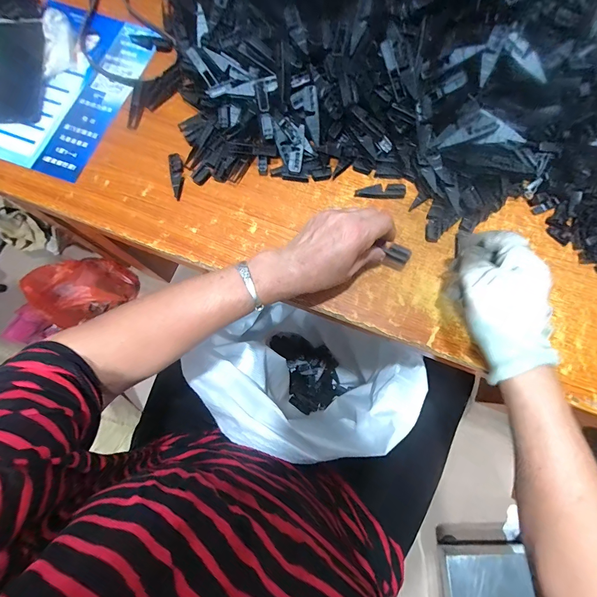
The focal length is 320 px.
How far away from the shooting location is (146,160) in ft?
1.487

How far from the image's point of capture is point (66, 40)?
1.654ft

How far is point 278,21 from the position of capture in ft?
1.232

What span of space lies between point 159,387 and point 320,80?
0.488 meters

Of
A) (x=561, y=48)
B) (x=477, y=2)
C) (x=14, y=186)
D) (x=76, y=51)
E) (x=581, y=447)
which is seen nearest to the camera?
(x=581, y=447)

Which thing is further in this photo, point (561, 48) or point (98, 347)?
point (561, 48)

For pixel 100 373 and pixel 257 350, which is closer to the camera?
pixel 100 373

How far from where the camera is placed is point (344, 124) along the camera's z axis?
411mm

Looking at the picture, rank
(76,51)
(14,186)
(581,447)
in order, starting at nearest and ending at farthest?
(581,447) < (14,186) < (76,51)

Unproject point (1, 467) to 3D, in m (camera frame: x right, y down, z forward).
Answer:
(-0.172, 0.098, 0.187)

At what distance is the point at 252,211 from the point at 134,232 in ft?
0.508

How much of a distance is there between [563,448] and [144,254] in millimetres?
1103

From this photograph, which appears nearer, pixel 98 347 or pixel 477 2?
pixel 98 347

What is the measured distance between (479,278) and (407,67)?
0.265 meters

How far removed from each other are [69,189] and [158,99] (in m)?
0.180

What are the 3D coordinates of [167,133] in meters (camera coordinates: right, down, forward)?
(-0.188, -0.237, 0.465)

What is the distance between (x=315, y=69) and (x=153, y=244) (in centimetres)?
29.0

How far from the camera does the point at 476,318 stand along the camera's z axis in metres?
0.292

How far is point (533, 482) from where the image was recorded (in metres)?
0.257

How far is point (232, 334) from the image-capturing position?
1.675 feet

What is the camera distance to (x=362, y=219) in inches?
12.96

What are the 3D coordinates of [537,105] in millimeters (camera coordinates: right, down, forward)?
(288, -232, 390)

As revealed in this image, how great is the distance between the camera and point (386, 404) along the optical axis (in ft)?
1.535
